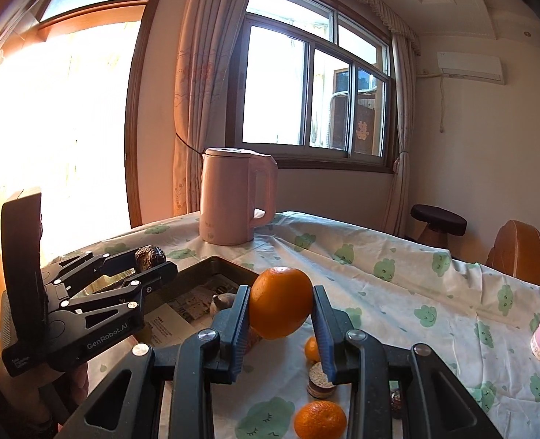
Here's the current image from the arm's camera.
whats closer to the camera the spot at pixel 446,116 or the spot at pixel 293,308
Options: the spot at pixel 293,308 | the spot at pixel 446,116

the spot at pixel 293,308

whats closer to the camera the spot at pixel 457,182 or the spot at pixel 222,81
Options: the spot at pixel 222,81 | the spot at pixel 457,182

the spot at pixel 222,81

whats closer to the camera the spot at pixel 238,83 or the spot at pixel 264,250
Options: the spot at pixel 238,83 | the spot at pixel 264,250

the spot at pixel 264,250

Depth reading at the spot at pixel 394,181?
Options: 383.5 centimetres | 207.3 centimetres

207.3 centimetres

